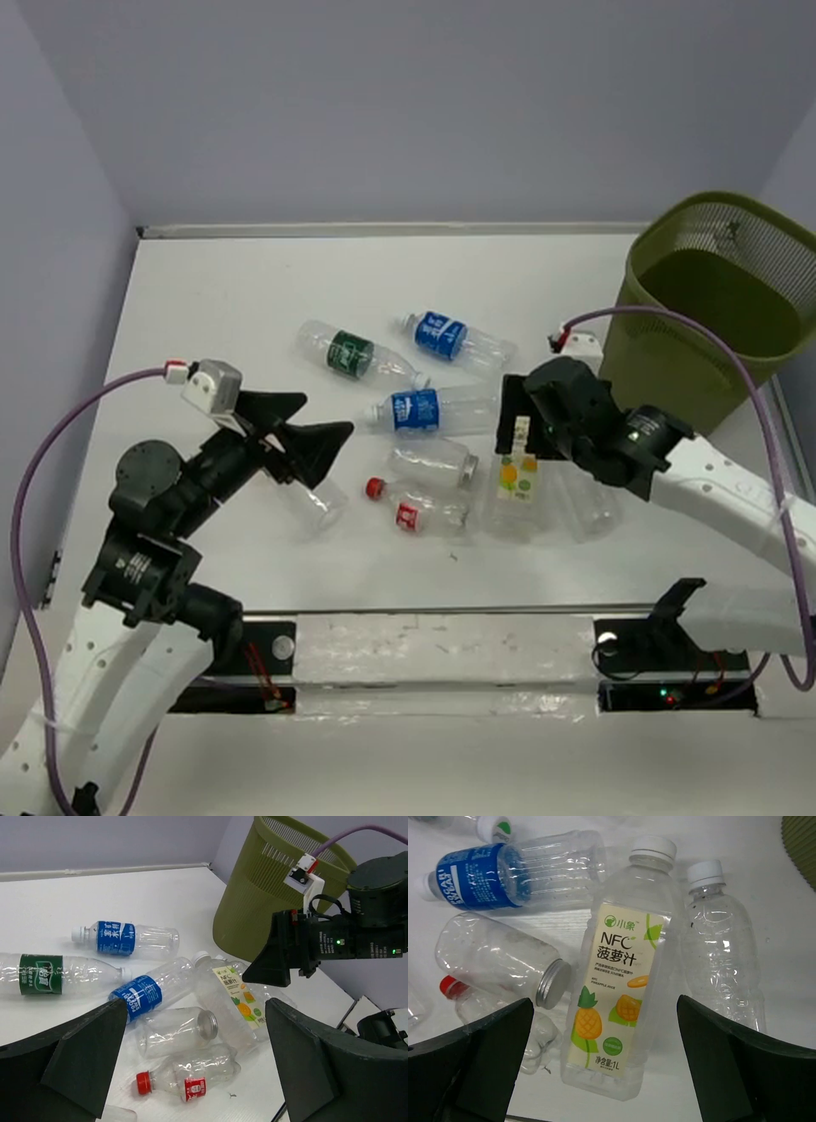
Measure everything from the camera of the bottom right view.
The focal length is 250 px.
find the forward offset of the tall pineapple-label bottle @ column 625, row 975 from the fingertips along the approach axis Answer: Roughly 4.5 cm.
Is the white-capped plain bottle @ column 724, row 956 left or right of the gripper, and by how much? Answer: 10.3 cm right.
What is the depth gap between the gripper fingertips and the white-capped plain bottle @ column 724, row 956, along the approach direction only? Answer: Roughly 7.1 cm.
Estimate how much forward motion is left before the fingertips come level with the silver-capped bottle @ column 503, row 962. Answer: Roughly 8.9 cm.
